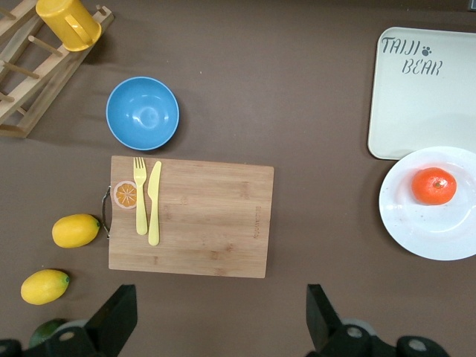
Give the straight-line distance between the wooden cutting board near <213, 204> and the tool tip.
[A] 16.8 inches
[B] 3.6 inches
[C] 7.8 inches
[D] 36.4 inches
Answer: A
